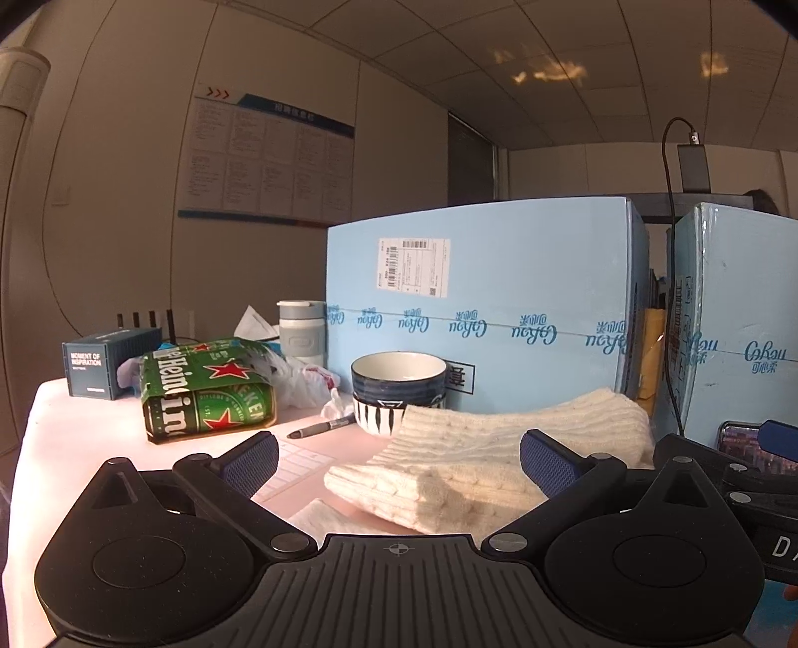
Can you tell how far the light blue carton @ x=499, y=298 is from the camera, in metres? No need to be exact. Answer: About 0.40 metres
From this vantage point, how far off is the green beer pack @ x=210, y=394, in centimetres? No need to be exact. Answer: About 38 centimetres
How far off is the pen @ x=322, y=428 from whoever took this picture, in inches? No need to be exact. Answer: About 17 inches
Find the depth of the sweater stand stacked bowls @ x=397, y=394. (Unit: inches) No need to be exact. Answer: About 15 inches
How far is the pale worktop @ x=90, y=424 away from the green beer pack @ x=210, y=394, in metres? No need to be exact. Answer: About 0.21 metres
